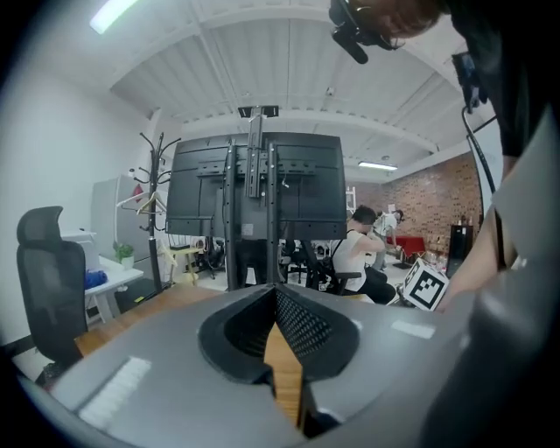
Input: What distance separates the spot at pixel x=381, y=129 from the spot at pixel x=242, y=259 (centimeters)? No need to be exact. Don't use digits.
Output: three hundred fifteen centimetres
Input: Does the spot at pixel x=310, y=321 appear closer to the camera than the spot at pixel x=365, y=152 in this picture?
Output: yes
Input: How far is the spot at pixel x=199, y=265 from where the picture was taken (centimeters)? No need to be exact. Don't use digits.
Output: two hundred sixty-six centimetres
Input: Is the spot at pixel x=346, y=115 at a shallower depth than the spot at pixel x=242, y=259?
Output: no
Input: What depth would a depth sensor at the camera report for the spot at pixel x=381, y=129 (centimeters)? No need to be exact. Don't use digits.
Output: one hundred seventy-nine centimetres
